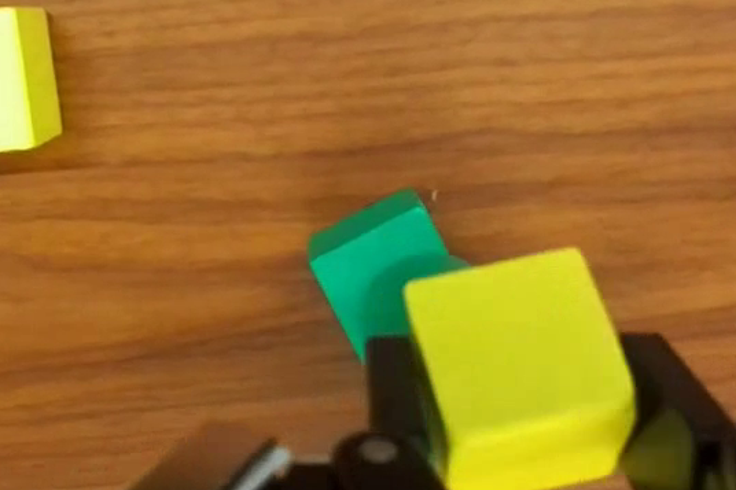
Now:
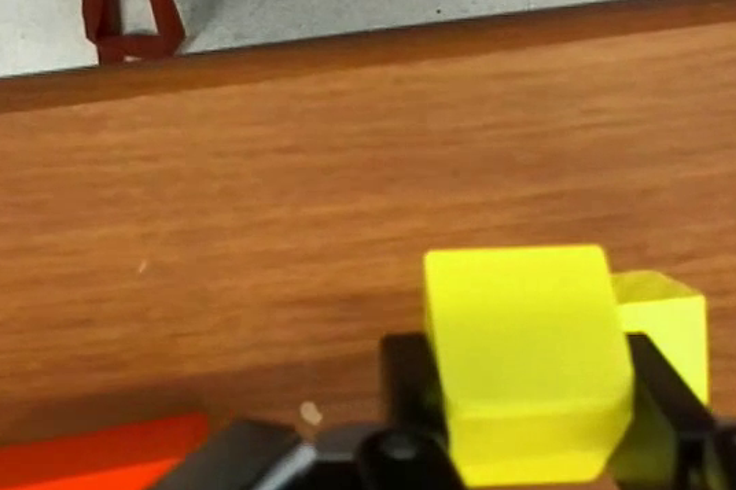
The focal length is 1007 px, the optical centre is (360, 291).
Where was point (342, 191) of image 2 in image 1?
out of view
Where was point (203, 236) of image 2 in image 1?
out of view
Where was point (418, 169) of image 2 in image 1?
out of view
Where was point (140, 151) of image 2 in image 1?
out of view
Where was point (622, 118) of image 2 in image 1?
out of view
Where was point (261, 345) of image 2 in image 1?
out of view
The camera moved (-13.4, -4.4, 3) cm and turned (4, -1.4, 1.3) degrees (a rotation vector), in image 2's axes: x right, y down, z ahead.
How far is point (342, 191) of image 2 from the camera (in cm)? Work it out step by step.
In image 1: out of view, so can't triangulate
Depth ~ 21.6 cm
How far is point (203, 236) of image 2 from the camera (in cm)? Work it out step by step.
In image 1: out of view, so can't triangulate
Depth ~ 21.7 cm
